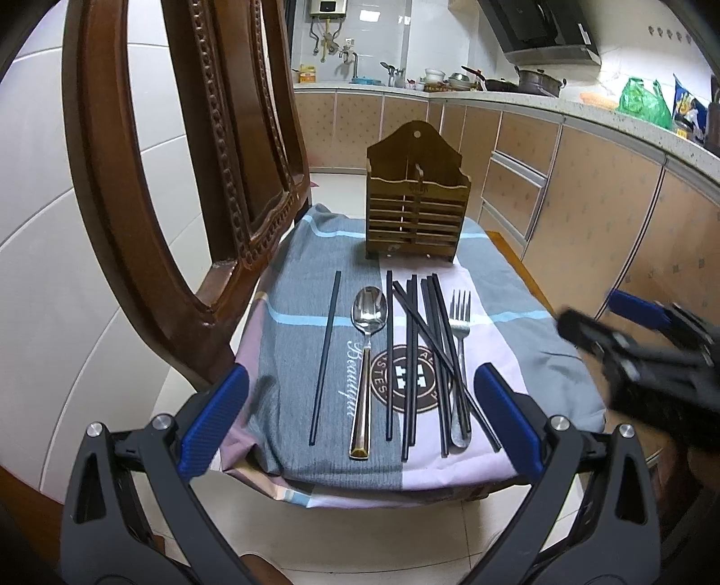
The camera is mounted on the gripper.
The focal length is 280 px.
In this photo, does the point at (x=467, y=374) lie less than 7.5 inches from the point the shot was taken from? No
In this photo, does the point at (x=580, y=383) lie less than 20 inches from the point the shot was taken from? Yes
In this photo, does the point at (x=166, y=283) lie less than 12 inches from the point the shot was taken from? Yes
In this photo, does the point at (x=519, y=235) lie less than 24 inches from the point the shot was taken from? No
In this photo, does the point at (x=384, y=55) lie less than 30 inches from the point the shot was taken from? No
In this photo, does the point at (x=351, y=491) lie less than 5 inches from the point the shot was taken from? No
